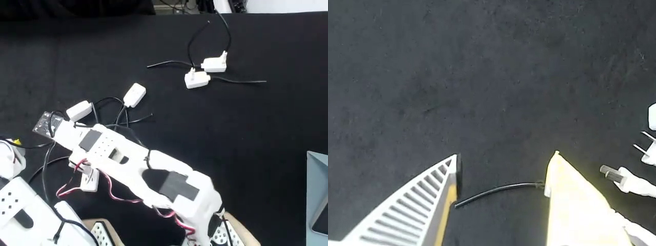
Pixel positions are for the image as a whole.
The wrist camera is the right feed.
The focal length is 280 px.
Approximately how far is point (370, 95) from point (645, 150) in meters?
0.24

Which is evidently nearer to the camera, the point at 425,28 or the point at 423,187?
the point at 423,187

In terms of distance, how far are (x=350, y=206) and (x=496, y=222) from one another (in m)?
0.13

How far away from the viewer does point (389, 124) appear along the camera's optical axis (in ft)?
0.82

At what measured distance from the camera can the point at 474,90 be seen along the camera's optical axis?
251 millimetres

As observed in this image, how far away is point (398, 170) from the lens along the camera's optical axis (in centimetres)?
24.3

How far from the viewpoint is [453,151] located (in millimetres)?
243

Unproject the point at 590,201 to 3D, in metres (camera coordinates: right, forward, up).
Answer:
(0.033, 0.098, -0.027)

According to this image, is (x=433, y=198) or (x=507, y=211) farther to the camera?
(x=507, y=211)

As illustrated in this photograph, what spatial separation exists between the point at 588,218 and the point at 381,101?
0.22 m

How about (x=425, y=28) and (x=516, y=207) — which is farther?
(x=425, y=28)

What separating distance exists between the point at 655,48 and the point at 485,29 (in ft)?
0.49

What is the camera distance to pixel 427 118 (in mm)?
249

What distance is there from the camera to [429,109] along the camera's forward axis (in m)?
0.25

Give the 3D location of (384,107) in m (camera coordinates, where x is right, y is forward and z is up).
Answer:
(-0.099, 0.252, 0.014)

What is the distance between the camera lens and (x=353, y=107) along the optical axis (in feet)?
0.83

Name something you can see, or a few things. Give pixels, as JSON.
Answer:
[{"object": "thin black cable", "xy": [499, 189]}]

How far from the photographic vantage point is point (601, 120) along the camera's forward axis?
0.24 meters
